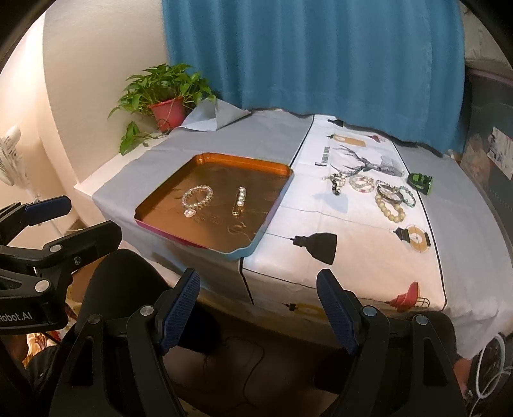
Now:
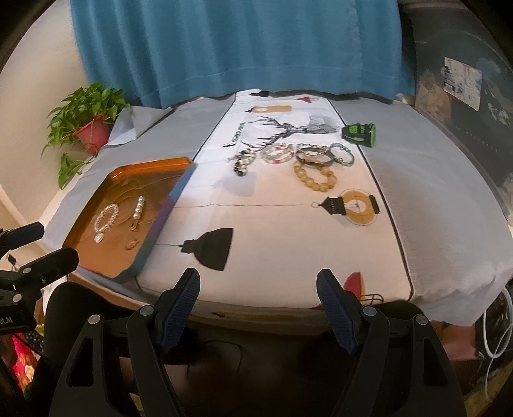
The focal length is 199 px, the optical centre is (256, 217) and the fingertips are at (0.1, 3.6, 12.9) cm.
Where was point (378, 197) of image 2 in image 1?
[430, 234]
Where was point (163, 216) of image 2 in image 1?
[273, 211]
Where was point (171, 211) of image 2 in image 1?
[278, 208]
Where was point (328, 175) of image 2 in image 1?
[399, 211]
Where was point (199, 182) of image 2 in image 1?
[299, 190]
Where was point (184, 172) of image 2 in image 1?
[288, 178]
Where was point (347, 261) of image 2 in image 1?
[409, 274]
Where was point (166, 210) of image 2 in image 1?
[276, 207]
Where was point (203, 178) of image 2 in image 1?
[303, 188]
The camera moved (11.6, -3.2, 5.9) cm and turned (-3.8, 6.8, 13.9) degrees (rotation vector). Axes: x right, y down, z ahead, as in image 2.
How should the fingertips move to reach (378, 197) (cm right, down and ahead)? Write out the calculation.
Match in image 1: (430, 234)
Lens distortion: too large to triangulate
Estimated depth ≈ 23.8 cm
Right of the camera ≈ 17.0 cm
Down from the camera ≈ -2.8 cm
From the fingertips = (right, down, depth) - fingertips = (17.0, -2.8, 23.8) - (0.1, 3.6, 12.9) = (16.9, -6.4, 10.9) cm
If I closed now, would that point be between the fingertips? no
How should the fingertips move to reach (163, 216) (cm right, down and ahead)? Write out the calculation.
Match in image 1: (273, 211)
Lens distortion: too large to triangulate
Estimated depth ≈ 25.9 cm
Right of the camera ≈ -13.2 cm
Down from the camera ≈ -0.1 cm
From the fingertips = (right, down, depth) - fingertips = (-13.2, -0.1, 25.9) - (0.1, 3.6, 12.9) = (-13.3, -3.7, 13.0) cm
If I closed now, would that point be between the fingertips? no
